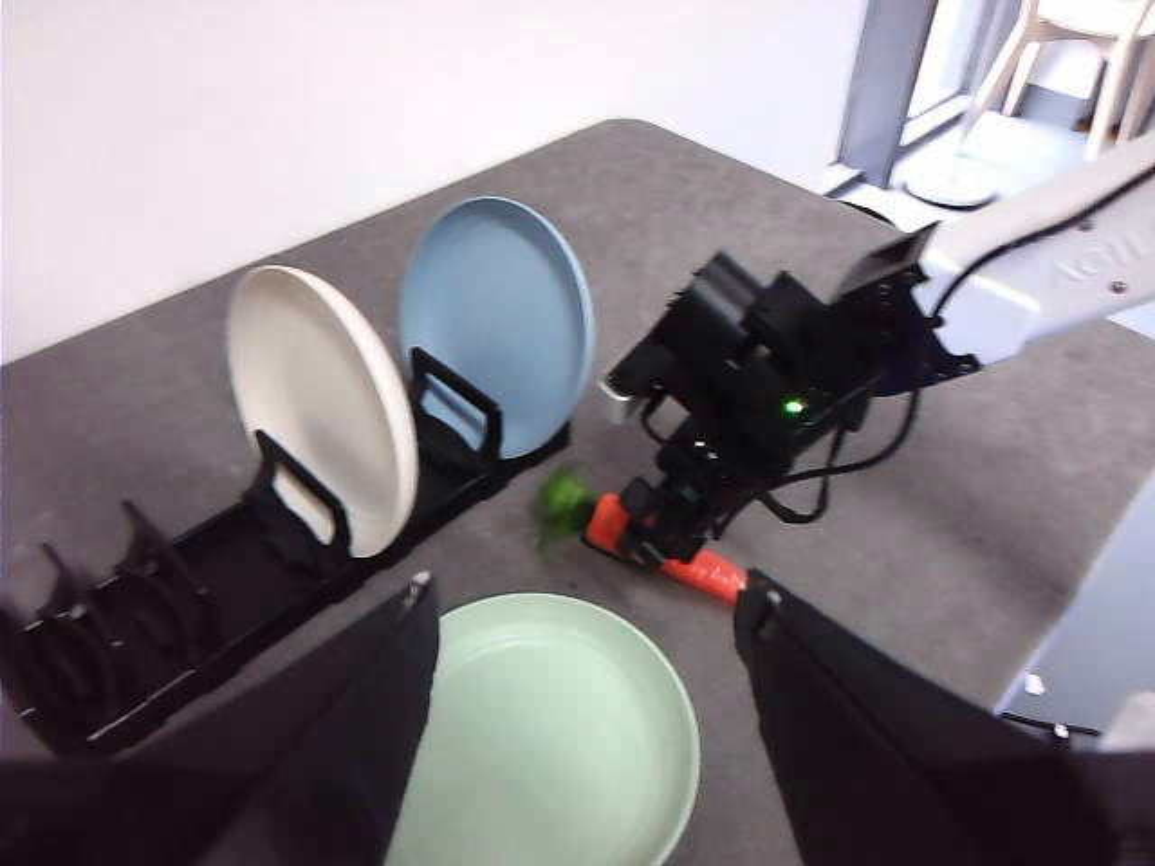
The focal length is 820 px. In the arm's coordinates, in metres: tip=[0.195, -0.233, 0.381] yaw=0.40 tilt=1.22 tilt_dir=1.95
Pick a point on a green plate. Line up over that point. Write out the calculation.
Green plate: pixel (542, 738)
Spot straight below the gripper: below the image
Offset right in the image: about -0.018 m
Offset up in the image: about 0.177 m
Image right, in the arm's axes = (cos(yaw), sin(yaw)) = (cos(0.40), sin(0.40)) = (0.921, 0.389)
Image up, in the arm's axes = (-sin(yaw), cos(yaw)) = (-0.389, 0.921)
Move = offset right * image right + offset up * image up = -0.018 * (0.921, 0.389) + 0.177 * (-0.389, 0.921) = (-0.085, 0.156) m
New position = tip + move = (0.195, -0.233) + (-0.085, 0.156) = (0.110, -0.077) m
Length of the move = sqrt((-0.085)^2 + 0.156^2) = 0.178 m
Already lined up (within 0.02 m)? 0.178 >= 0.02, so no
